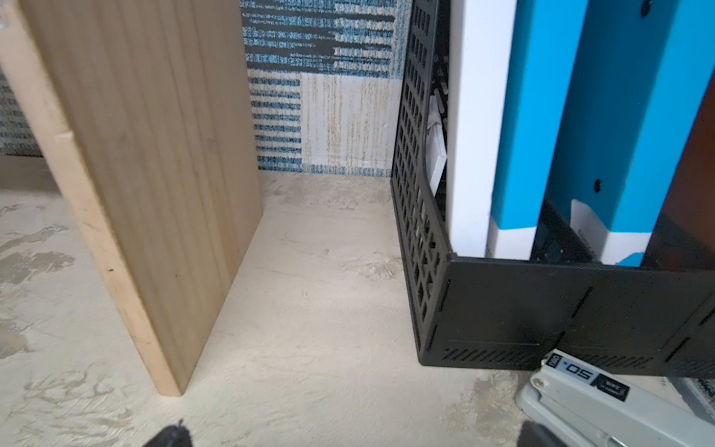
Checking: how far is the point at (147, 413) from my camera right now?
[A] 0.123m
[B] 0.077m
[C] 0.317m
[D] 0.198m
D
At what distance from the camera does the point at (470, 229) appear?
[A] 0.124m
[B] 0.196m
B
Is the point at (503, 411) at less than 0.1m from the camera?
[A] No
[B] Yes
A
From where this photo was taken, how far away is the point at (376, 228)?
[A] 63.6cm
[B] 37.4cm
B
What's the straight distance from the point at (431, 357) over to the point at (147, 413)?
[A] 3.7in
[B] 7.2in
B
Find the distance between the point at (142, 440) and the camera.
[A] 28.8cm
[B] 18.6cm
B
